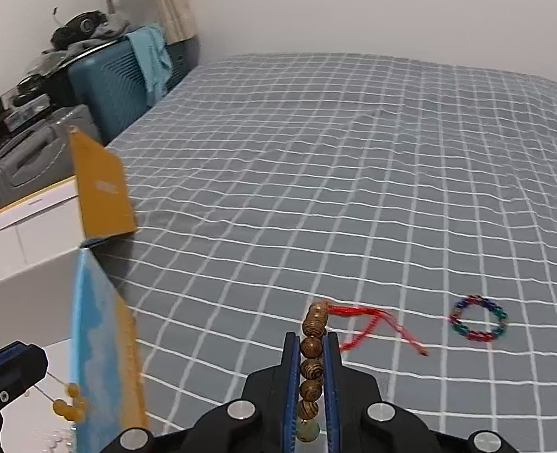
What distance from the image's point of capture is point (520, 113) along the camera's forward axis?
26.80 inches

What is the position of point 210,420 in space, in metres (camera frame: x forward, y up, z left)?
(0.067, -0.043, 0.016)

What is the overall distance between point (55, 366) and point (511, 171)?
0.793 m

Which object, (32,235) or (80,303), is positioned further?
(32,235)

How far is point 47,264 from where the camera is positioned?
290mm

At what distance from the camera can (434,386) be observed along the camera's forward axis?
267 mm

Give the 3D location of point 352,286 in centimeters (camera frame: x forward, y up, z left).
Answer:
(37.7, -6.8, -8.3)

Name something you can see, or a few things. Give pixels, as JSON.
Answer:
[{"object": "wooden bead bracelet", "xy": [312, 371]}]

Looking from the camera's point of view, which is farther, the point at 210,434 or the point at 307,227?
the point at 307,227

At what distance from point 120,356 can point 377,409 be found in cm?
29.1

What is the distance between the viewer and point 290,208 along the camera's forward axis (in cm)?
51.3

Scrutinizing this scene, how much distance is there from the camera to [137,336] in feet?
1.162

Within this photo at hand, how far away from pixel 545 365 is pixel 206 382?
0.347 metres

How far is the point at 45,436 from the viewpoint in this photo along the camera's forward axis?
10.19 inches

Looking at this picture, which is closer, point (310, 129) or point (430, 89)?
point (310, 129)

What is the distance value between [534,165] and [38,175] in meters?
1.120

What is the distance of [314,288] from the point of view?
0.382 m

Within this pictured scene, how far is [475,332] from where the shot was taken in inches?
11.71
